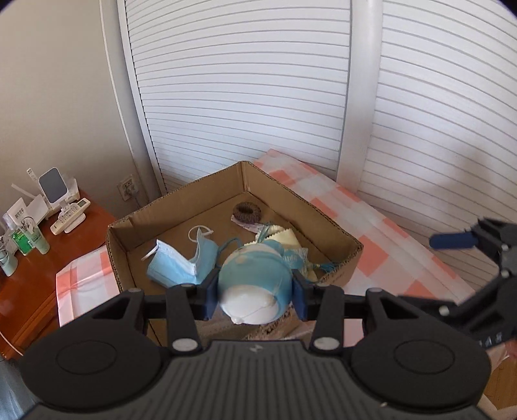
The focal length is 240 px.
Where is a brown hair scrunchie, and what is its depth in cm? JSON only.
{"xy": [246, 212], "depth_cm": 37.9}
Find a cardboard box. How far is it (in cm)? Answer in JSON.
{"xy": [207, 202], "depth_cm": 39.1}
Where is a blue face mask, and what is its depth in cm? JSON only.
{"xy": [169, 268], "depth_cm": 27.4}
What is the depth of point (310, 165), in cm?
53.2
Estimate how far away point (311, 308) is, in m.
0.095
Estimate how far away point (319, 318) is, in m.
0.073
